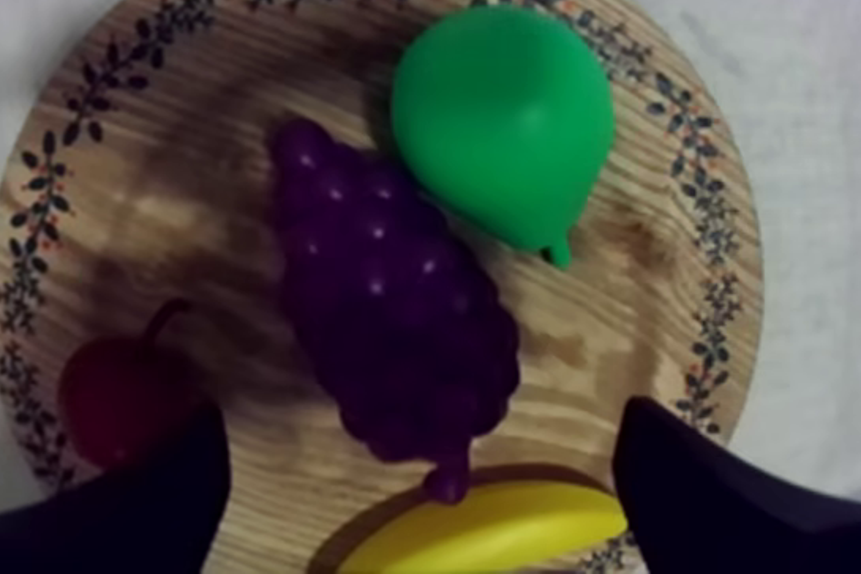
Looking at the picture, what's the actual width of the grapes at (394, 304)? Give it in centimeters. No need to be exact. roughly 6 cm
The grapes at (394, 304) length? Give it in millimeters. roughly 118 mm
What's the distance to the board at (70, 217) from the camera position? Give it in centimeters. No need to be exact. roughly 21 cm
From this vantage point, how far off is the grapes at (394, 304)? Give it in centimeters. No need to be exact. roughly 18 cm
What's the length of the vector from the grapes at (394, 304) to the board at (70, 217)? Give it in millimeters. roughly 131 mm
